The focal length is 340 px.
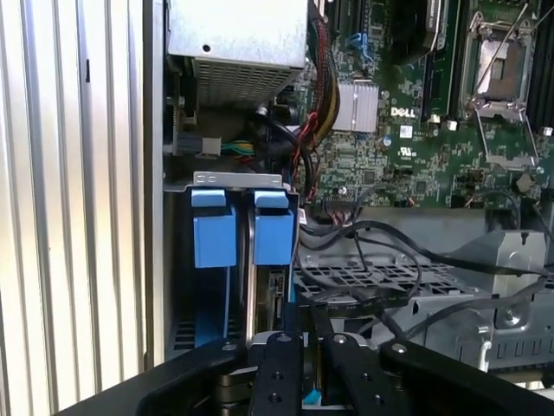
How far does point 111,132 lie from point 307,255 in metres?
0.214

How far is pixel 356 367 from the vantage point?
0.293ft

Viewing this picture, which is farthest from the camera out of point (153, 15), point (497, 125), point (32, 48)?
point (497, 125)

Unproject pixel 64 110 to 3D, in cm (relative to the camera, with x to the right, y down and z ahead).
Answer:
(-18.1, -8.7, 28.9)

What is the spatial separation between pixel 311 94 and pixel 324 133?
7.0 centimetres

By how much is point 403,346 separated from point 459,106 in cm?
31.1

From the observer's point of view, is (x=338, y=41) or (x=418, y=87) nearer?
(x=338, y=41)

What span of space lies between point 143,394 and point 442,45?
35.1 cm

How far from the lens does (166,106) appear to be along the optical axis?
17.2 cm

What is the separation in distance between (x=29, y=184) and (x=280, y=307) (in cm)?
24.7

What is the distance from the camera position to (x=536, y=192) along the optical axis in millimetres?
373

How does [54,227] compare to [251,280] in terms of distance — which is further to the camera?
[54,227]

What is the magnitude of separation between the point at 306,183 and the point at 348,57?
13.9 cm

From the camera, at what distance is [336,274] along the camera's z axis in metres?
0.315

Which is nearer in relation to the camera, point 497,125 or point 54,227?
point 54,227

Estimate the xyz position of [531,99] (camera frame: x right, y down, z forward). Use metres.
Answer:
(0.265, -0.118, 0.352)

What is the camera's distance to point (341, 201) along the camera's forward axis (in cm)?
32.5

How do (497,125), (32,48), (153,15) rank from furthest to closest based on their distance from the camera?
(497,125)
(32,48)
(153,15)

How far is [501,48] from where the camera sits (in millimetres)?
338

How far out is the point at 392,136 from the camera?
12.98 inches

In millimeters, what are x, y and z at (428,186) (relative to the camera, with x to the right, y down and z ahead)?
(154, -26, 348)

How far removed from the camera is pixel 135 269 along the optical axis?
32.1 centimetres

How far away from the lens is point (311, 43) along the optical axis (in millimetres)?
235
